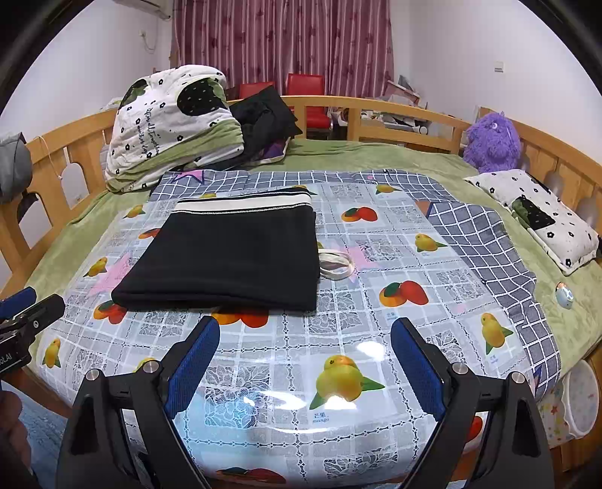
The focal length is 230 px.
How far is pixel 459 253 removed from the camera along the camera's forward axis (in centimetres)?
41.1

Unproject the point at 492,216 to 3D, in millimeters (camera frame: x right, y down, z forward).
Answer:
(462, -100, 432)

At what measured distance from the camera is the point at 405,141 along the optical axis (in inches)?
42.65

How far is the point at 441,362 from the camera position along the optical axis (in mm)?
72

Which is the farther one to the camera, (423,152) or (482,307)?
(423,152)

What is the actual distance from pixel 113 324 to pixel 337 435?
1.171 ft

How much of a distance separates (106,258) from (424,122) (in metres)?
2.454

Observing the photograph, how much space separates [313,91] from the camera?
5.930ft

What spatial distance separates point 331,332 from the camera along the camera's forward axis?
28.7cm

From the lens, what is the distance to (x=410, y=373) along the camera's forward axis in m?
0.085

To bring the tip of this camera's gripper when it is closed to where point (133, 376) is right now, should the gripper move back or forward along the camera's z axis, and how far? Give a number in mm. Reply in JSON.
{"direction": "back", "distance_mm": 71}

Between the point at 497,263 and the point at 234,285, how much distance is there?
1.717 ft

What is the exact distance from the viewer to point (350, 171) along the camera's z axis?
0.751m

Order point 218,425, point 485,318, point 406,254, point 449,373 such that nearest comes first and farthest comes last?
1. point 449,373
2. point 218,425
3. point 485,318
4. point 406,254

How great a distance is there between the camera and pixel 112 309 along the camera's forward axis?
287 mm

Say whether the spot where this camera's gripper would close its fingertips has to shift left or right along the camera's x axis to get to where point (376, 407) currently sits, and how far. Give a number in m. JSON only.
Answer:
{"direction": "right", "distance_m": 0.075}

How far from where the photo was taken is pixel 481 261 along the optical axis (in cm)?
38.8

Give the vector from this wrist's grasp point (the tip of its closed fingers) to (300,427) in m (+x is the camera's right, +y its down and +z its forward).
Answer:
(-0.006, 0.137, 0.061)

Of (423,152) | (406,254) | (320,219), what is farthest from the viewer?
(423,152)

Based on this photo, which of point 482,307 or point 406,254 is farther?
point 406,254

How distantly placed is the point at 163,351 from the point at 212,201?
32.7cm

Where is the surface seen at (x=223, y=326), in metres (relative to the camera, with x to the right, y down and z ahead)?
(-0.111, 0.094, 0.289)

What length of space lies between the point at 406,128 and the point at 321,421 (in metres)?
2.273

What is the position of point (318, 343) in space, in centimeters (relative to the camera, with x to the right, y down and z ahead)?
(1.6, 10.8, 27.4)

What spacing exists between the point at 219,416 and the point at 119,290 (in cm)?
25.8

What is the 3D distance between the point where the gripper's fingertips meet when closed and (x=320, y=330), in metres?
0.172

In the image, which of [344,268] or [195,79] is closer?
[344,268]
